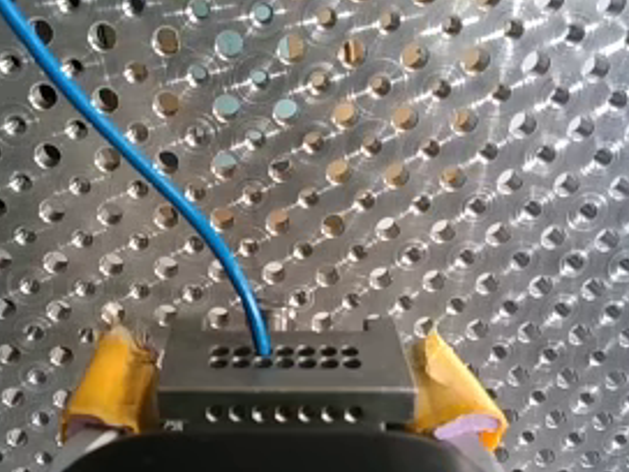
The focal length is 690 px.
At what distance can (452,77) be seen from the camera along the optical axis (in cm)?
23.7

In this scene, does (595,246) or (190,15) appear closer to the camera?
(190,15)

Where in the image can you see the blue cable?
(121,151)

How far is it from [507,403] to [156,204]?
16.4 cm

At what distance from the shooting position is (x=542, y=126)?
0.246m

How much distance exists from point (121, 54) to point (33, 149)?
0.148ft

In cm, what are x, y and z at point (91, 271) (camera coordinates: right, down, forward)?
(-8.2, 1.3, 25.2)

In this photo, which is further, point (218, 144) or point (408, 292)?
point (408, 292)

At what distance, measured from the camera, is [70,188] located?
239mm

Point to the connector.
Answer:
(287, 378)

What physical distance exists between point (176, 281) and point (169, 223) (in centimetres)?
2.3

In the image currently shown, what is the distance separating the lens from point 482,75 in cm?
23.7

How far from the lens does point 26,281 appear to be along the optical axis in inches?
9.98

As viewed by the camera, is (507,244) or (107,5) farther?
(507,244)

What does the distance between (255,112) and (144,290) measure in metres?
0.081

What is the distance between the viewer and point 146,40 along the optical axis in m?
0.223

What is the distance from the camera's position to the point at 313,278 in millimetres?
261

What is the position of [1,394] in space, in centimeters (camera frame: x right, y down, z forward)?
(-12.5, 6.3, 26.9)

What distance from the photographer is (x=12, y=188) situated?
23.7cm
